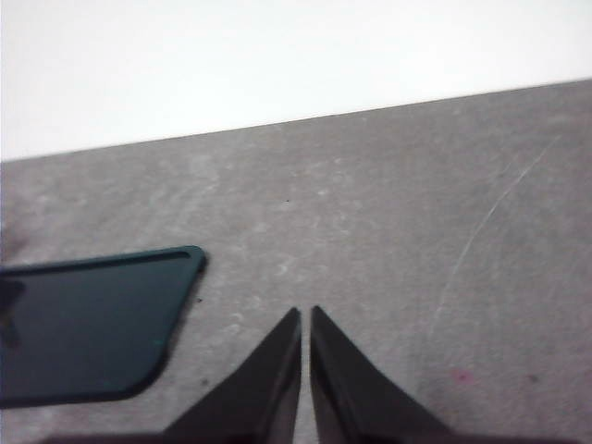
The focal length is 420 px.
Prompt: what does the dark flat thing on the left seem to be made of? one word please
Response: plastic

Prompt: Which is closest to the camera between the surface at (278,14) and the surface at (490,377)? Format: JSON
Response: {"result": "surface at (490,377)"}

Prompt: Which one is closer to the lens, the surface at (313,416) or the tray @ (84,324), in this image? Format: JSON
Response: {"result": "surface at (313,416)"}

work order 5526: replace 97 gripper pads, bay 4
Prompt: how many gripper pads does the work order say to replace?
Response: it says to replace 97 gripper pads.

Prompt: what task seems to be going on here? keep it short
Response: can't tell, nothing's being held

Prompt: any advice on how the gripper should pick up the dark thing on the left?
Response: pinch it by its raised rim

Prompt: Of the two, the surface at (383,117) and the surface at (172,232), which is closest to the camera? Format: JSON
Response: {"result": "surface at (172,232)"}

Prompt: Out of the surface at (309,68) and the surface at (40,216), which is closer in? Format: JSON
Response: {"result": "surface at (40,216)"}

